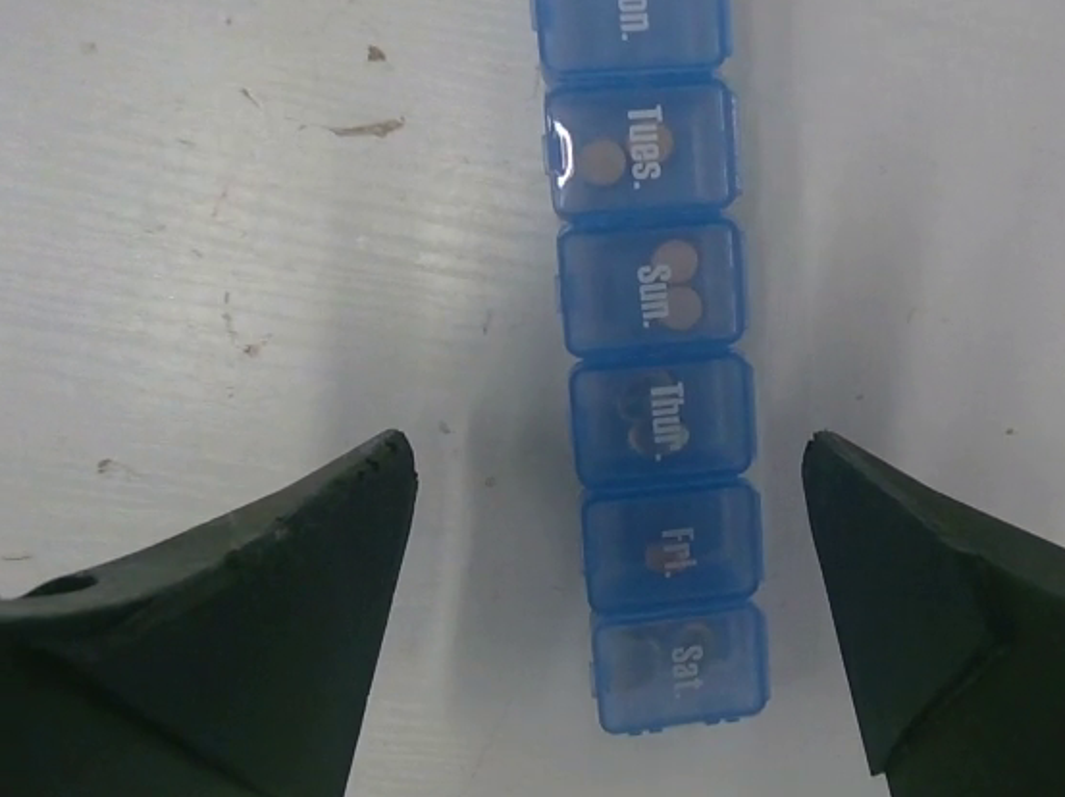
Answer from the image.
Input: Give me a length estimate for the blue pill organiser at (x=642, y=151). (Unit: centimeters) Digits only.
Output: 3.9
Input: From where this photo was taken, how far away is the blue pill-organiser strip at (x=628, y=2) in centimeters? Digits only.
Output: 15.0
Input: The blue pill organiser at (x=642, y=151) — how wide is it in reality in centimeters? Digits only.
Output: 2.6
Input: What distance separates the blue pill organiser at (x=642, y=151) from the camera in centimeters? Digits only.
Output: 15.4
